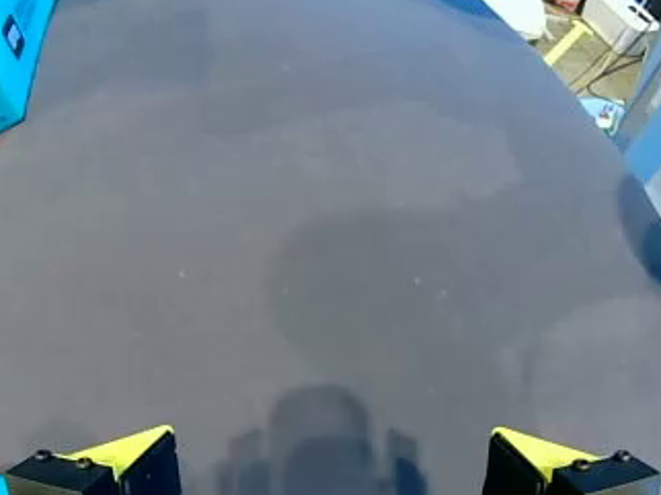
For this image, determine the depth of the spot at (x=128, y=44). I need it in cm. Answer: The spot at (x=128, y=44) lies at roughly 48.2 centimeters from the camera.
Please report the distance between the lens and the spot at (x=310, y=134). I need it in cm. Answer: The spot at (x=310, y=134) lies at roughly 39.8 centimeters from the camera.
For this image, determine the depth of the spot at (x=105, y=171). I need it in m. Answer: In camera coordinates, the spot at (x=105, y=171) has a depth of 0.379 meters.
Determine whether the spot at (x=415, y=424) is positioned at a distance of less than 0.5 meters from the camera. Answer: Yep.
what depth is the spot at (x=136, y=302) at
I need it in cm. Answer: Along the camera's viewing axis, the spot at (x=136, y=302) is 31.8 centimeters out.
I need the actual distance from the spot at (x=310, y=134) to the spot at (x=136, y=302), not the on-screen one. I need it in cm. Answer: The distance from the spot at (x=310, y=134) to the spot at (x=136, y=302) is 21.6 centimeters.
